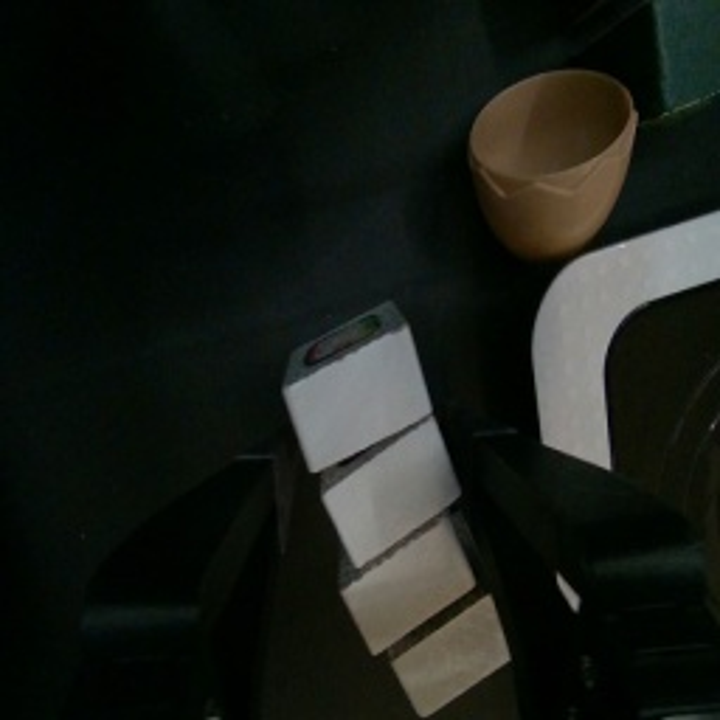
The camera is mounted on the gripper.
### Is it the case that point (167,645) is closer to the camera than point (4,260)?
Yes.

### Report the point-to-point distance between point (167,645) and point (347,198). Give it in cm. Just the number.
10.8

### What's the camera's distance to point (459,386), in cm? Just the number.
15.1

